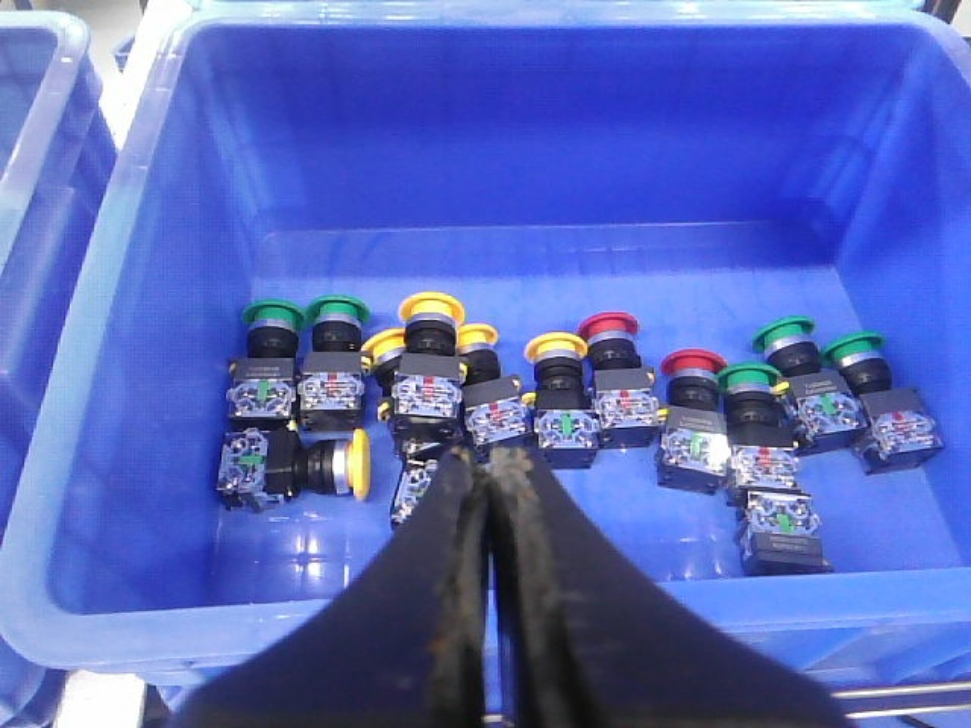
What distance is the blue box at pixel (716, 170) from the robot's fingertips, in cm?
Answer:
43.3 cm
In the wrist-mounted camera's picture, how far above or below the tool's aim does the blue crate at pixel (55, 143) appear, in cm?
Answer:
3.2 cm up
fingertips to the blue crate at pixel (55, 143), forward component along the tool axis only, in cm?
Answer:
25.8 cm
Say whether the blue crate at pixel (55, 143) is left of the gripper.
Answer:
yes
